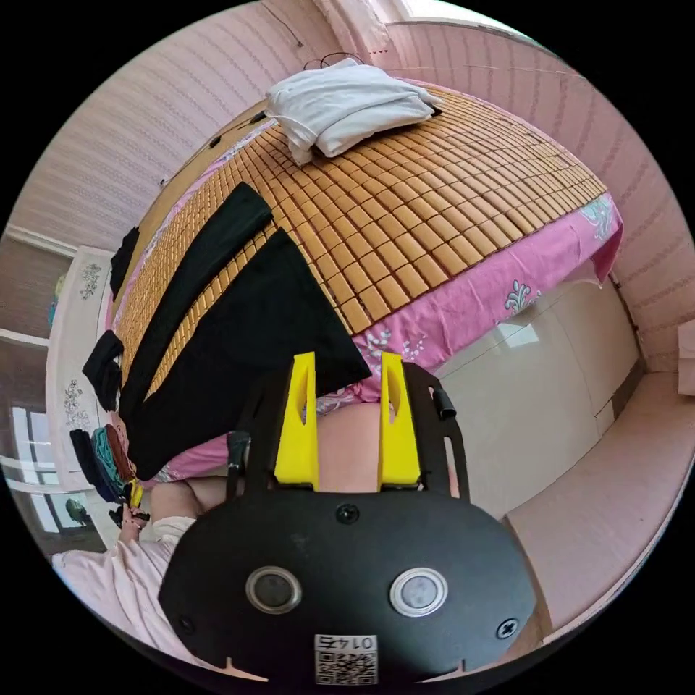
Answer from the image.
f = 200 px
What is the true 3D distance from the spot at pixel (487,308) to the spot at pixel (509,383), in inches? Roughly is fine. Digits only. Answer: 22
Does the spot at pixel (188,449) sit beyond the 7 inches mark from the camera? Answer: Yes.
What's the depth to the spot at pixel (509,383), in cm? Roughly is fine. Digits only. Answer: 55
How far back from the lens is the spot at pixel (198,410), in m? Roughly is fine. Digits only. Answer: 0.27
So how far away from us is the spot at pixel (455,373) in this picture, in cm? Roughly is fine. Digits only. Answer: 62
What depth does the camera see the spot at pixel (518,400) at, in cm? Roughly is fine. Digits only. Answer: 53
